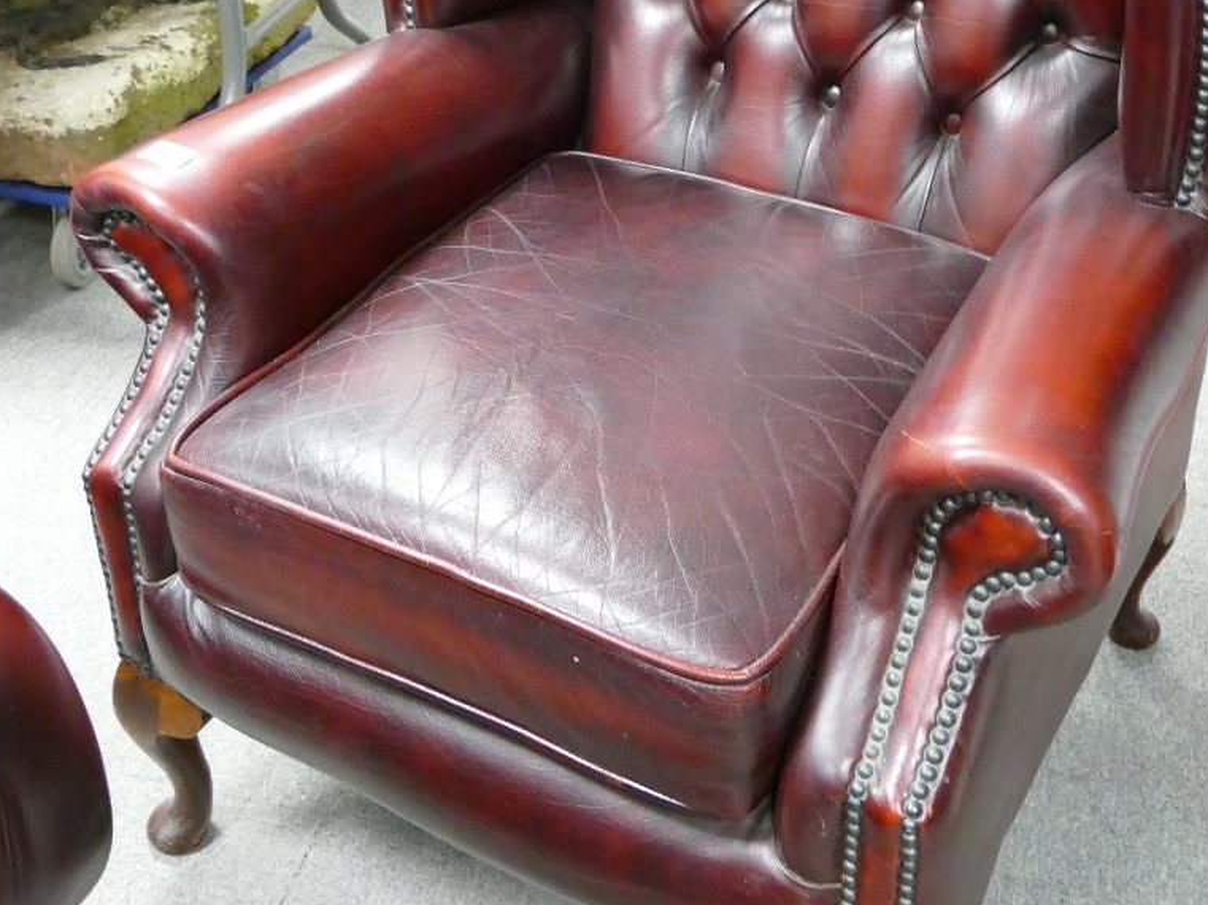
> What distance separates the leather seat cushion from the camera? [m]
1.36
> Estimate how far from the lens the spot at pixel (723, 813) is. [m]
1.28
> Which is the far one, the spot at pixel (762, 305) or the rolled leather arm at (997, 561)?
spot at pixel (762, 305)
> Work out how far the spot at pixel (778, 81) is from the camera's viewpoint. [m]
1.76
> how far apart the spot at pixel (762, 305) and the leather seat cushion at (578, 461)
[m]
0.23
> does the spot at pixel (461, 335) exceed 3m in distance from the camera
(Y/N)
N.
